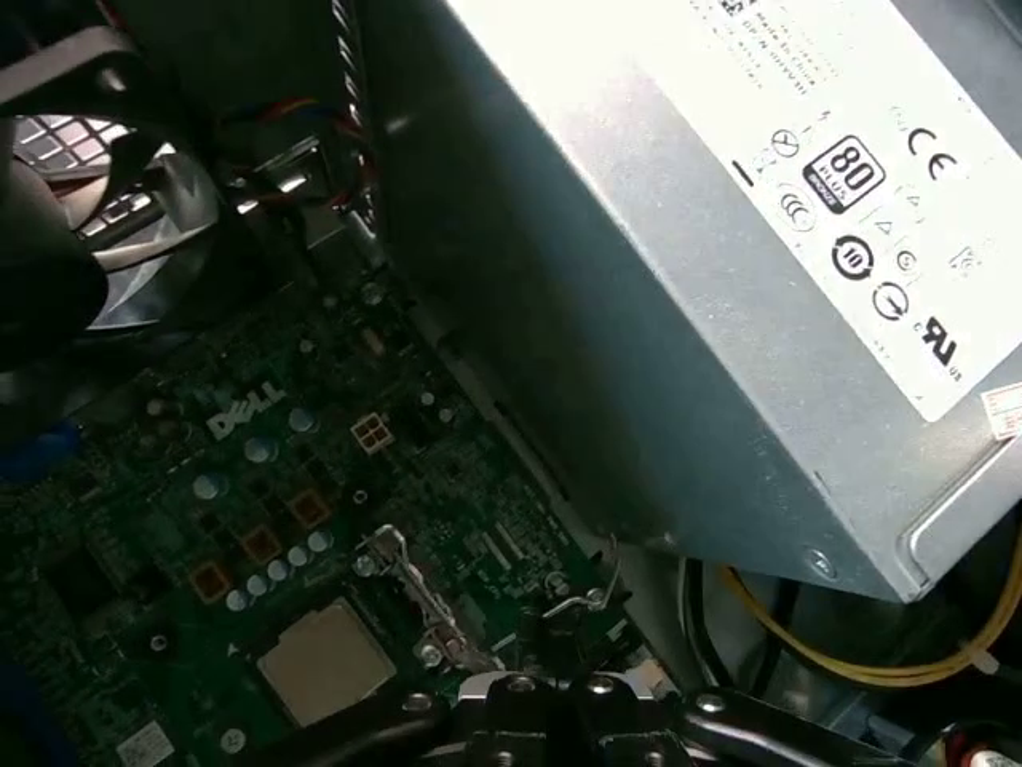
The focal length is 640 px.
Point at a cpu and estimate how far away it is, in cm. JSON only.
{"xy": [324, 657], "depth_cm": 19.7}
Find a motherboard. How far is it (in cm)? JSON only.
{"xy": [240, 480], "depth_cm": 20.7}
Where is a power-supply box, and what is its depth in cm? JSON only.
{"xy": [717, 270], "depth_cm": 8.7}
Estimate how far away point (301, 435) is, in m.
0.213
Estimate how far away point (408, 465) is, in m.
0.216
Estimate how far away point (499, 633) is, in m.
0.211
